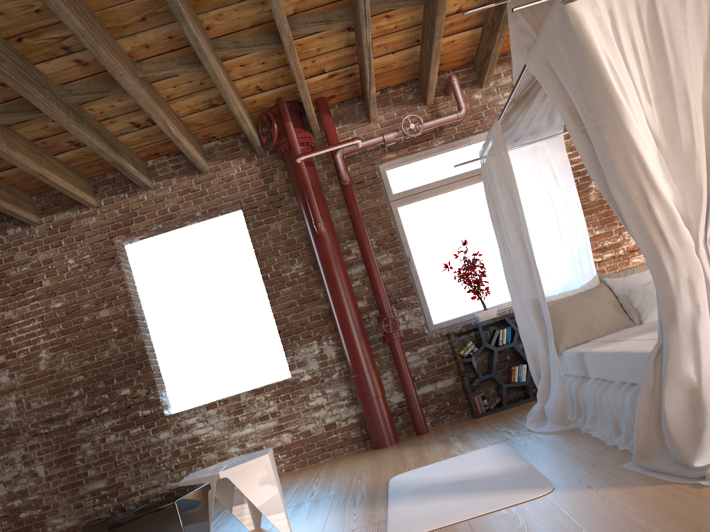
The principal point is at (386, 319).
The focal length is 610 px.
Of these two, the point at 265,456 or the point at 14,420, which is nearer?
the point at 265,456

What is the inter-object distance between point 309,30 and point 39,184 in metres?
3.17

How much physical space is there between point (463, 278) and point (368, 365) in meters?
1.20

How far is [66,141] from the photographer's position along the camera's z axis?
530 centimetres

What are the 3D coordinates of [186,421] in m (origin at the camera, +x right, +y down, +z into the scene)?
(-1.94, 1.01, 5.99)

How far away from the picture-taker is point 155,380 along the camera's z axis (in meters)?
6.03

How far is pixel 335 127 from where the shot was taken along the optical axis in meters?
6.14

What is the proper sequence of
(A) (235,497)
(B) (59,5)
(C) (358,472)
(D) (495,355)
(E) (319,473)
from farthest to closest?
(D) (495,355) → (E) (319,473) → (C) (358,472) → (A) (235,497) → (B) (59,5)

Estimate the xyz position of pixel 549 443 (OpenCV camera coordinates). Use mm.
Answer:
(1033, 784, 3838)

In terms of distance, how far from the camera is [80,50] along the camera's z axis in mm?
4218

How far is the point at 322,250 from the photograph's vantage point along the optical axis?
5.76 m

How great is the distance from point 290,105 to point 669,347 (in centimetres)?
439

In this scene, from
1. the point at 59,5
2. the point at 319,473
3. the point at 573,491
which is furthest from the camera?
the point at 319,473

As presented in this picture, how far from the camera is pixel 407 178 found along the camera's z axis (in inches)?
244

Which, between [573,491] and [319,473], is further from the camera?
[319,473]

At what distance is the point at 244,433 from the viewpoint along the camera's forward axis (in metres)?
5.98

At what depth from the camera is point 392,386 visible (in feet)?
19.7

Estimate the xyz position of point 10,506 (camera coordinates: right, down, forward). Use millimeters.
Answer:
(-3633, 1820, 5942)

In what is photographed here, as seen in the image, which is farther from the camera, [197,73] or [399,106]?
[399,106]

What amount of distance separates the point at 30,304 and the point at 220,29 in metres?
3.42

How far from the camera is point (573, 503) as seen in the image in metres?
2.62

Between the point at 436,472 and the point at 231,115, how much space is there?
3.84 meters

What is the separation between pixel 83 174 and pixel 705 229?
18.3 feet
